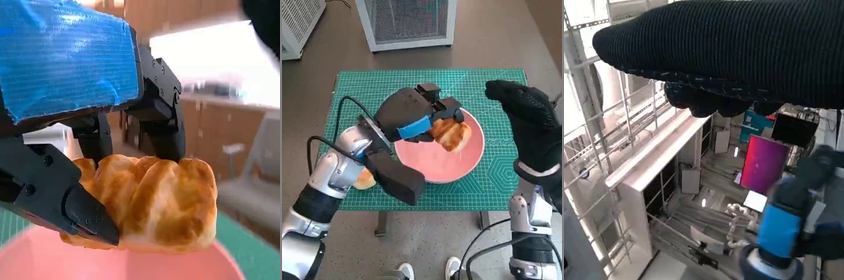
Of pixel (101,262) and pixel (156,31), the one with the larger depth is pixel (156,31).
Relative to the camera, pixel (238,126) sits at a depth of 5.7 ft.
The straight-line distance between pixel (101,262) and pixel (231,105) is 5.8 ft.
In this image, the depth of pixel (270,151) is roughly 4.6 ft.
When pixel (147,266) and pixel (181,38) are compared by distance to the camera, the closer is pixel (147,266).
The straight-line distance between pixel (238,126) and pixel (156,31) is 5.0 ft.
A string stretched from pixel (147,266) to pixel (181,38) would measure 8.2 ft.
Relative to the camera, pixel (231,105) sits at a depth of 5.9 ft.
